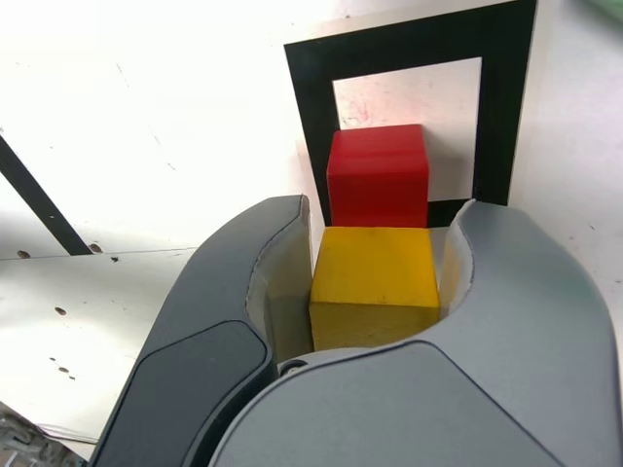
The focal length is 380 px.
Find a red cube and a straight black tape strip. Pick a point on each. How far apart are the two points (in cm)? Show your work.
Red cube: pixel (379, 175), depth ≈ 15.0 cm
Straight black tape strip: pixel (39, 199), depth ≈ 23.9 cm
Offset across the image ≈ 19.9 cm
Depth offset = 23.9 - 15.0 = 8.9 cm
Straight-line distance = √(offset across the image² + depth offset²) = √(19.9² + 8.9²) = 21.8 cm
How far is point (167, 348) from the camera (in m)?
0.072
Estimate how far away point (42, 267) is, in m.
0.286
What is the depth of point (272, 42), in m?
0.160
